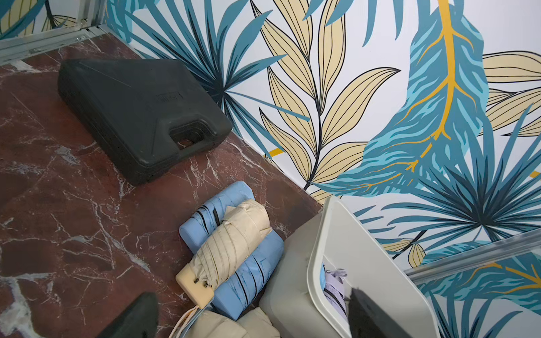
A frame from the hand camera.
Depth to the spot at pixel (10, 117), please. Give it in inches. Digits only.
10.3

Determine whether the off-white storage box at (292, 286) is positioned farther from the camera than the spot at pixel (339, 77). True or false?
false

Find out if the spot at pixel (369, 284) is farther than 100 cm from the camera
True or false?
false

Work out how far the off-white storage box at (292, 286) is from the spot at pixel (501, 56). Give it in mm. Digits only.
565

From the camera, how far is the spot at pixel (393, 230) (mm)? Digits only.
770

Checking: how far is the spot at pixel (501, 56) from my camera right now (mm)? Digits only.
475

